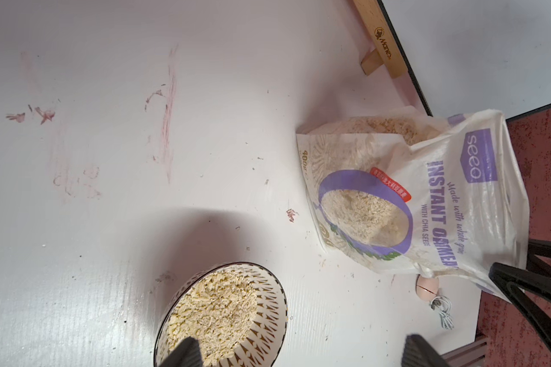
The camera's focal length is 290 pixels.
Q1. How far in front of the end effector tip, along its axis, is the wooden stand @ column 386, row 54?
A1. 12.1 in

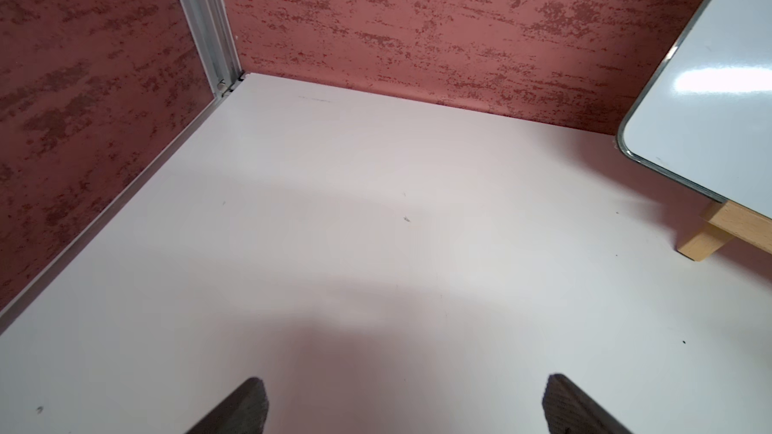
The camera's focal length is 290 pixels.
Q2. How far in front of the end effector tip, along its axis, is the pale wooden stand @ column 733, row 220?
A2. 5.8 in

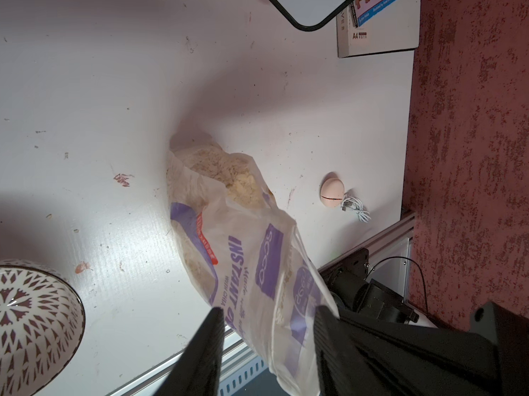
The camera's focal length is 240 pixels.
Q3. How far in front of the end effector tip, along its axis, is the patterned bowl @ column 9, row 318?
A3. 2.9 in

